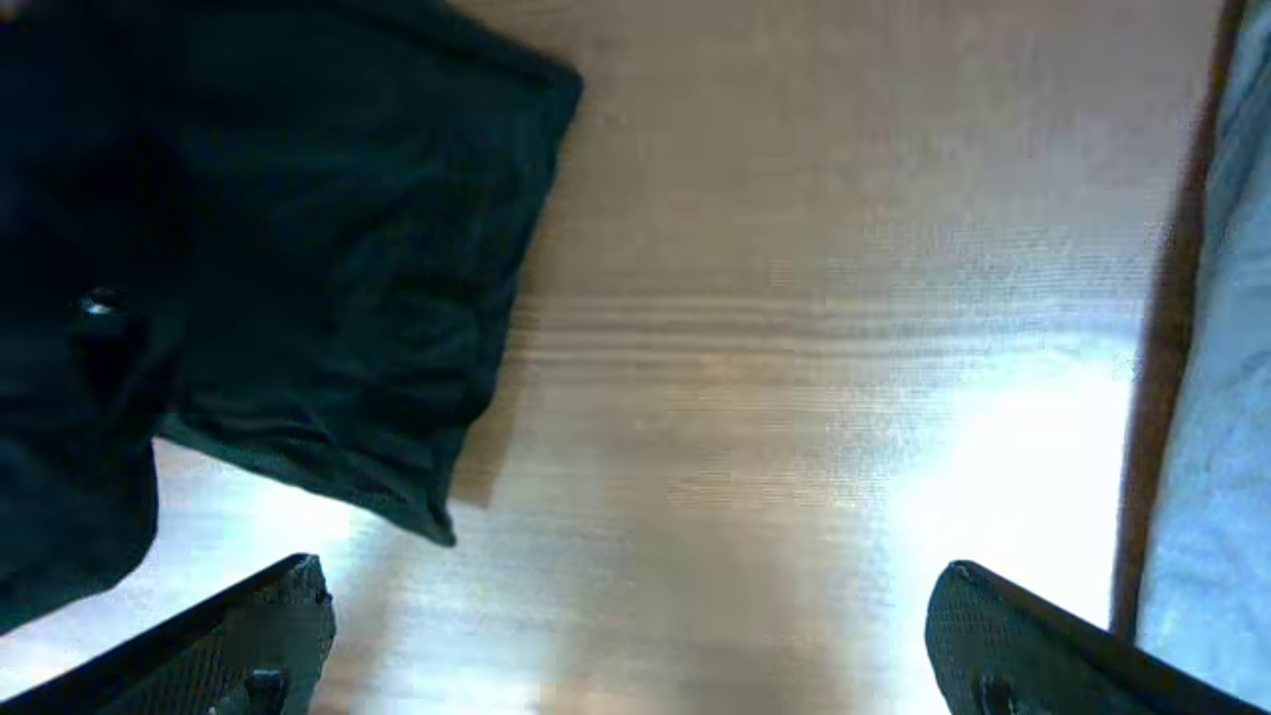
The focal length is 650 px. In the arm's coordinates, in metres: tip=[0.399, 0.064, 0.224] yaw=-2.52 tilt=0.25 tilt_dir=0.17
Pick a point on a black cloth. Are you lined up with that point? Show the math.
Black cloth: at (271, 201)
Going straight down, the gripper lands at: (740, 278)
Offset right in the picture ~ -0.251 m
Offset up in the picture ~ 0.032 m
Picture right, in the arm's axes = (cos(yaw), sin(yaw)) = (cos(-2.52), sin(-2.52)) = (-0.813, -0.582)
Picture up, in the arm's axes = (-sin(yaw), cos(yaw)) = (0.582, -0.813)
Move = offset right * picture right + offset up * picture up = -0.251 * (-0.813, -0.582) + 0.032 * (0.582, -0.813) = (0.223, 0.120) m
Target = tip + move = (0.399, 0.064) + (0.223, 0.120) = (0.622, 0.184) m
Distance to move = sqrt(0.223**2 + 0.120**2) = 0.253 m
Lined up (within 0.02 m)? 0.253 >= 0.02, so no
